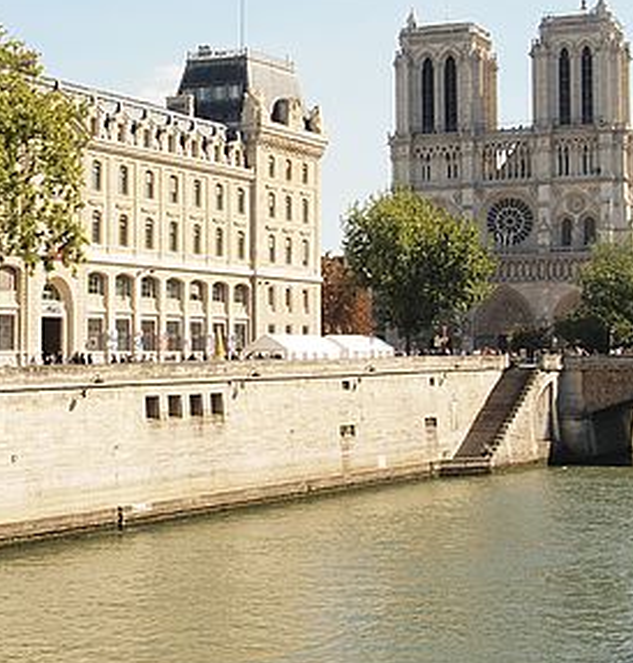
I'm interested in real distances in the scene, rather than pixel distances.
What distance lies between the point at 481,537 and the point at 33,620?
65.7 feet

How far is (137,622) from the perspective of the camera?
41556 mm

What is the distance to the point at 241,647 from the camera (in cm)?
3894

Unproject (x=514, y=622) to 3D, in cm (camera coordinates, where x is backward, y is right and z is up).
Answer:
(-4206, 483, -711)

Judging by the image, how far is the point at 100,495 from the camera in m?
60.2

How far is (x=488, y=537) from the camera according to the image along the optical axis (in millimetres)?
57477

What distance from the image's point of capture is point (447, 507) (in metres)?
67.2

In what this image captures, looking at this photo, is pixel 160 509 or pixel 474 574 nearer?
pixel 474 574

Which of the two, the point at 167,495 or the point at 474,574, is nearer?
the point at 474,574

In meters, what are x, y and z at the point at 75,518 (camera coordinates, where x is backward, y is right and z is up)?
(-57.03, -7.91, -6.13)

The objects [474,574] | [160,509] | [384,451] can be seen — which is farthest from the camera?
[384,451]

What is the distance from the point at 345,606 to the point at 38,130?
24779mm

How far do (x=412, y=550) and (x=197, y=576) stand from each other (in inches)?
322

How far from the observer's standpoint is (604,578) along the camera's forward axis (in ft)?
159

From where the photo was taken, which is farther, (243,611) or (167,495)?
(167,495)

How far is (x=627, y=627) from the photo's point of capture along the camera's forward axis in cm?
4160

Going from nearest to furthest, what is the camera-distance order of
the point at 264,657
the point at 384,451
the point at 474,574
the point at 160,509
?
the point at 264,657 → the point at 474,574 → the point at 160,509 → the point at 384,451

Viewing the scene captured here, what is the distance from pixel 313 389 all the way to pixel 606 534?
65.3ft

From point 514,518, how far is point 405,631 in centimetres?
2282

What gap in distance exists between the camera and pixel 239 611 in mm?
43299

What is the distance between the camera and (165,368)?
2568 inches

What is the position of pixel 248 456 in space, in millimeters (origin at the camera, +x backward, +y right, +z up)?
(-69654, -2736, -5022)

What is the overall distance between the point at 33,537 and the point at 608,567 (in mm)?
18117
